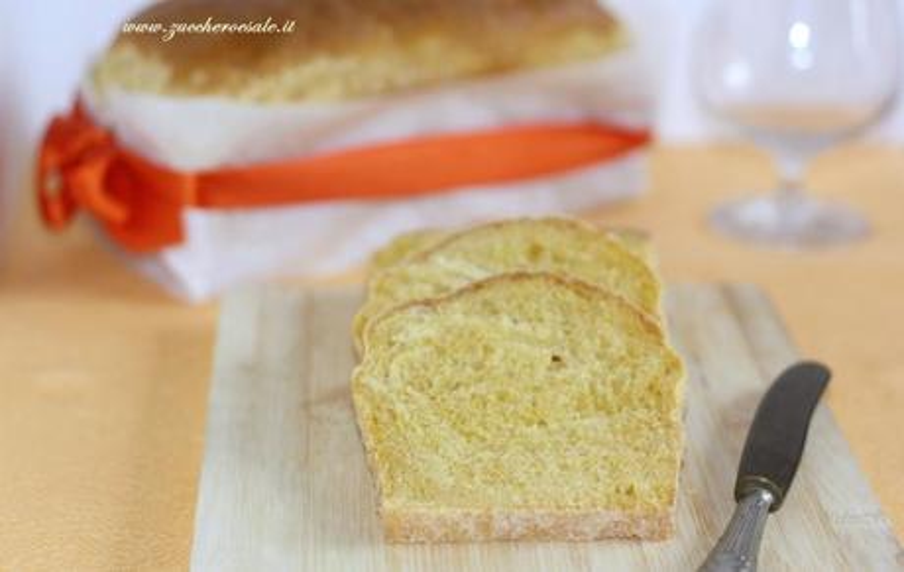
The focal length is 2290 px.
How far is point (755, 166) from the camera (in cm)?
108.7
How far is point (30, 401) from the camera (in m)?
0.82
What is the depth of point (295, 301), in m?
0.88
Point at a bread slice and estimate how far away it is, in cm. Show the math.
Position in the image: (521, 415)
Endpoints: (356, 403), (678, 427)
Apparent size = √((678 - 356)² + (427 - 403)²) = 323 px
Real size ≈ 10.2 cm
Distance from the camera = focal length · real size / apparent size = 2290 · 10.2 / 323 = 72.3 cm
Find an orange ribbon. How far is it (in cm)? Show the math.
Position in the image: (303, 179)
Endpoints: (38, 191), (645, 138)
Apparent size = √((645 - 38)² + (191 - 138)²) = 609 px
Real size ≈ 24.5 cm
Distance from the camera = focal length · real size / apparent size = 2290 · 24.5 / 609 = 92.1 cm
